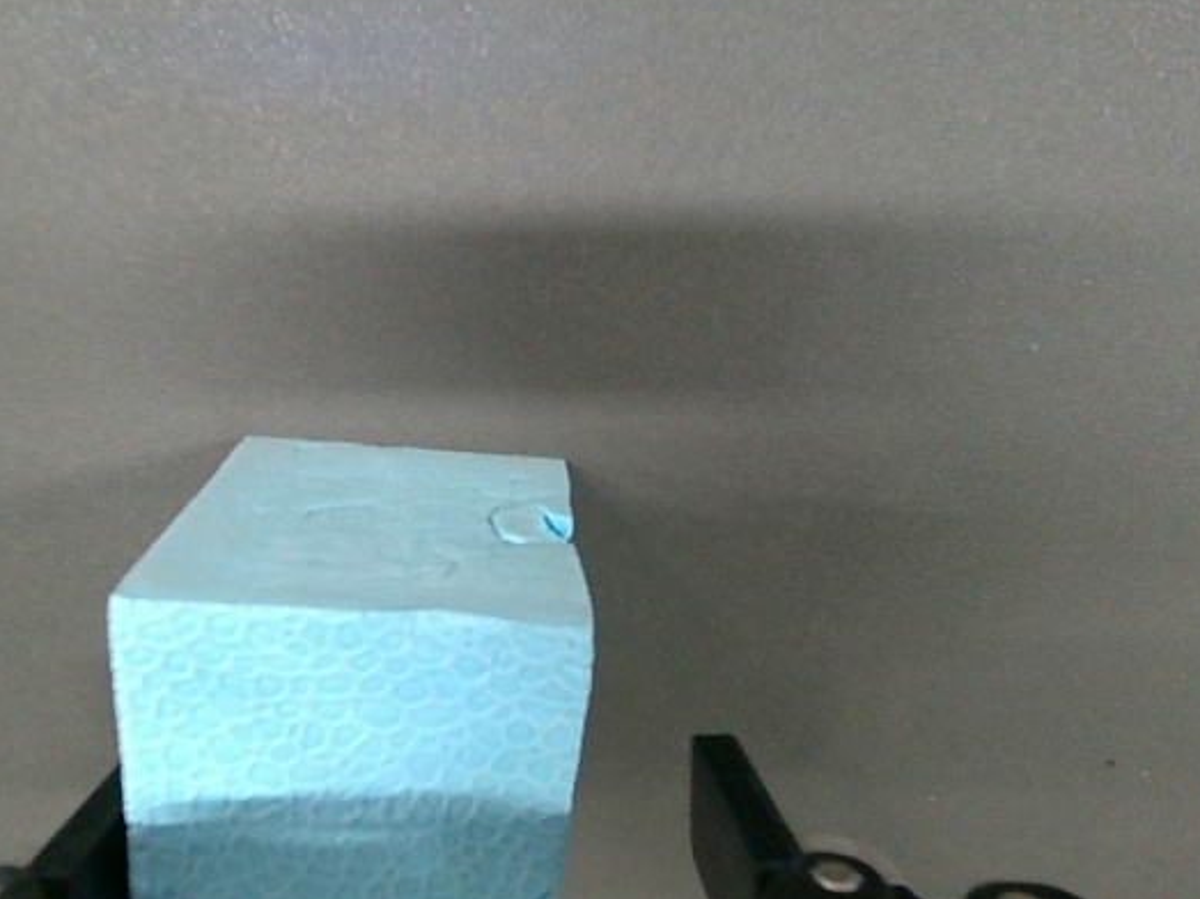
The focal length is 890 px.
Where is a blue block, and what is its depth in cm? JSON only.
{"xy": [349, 640], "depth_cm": 10.4}
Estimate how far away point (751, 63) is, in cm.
13.7
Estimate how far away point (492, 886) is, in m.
0.116
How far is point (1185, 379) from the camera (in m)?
0.155
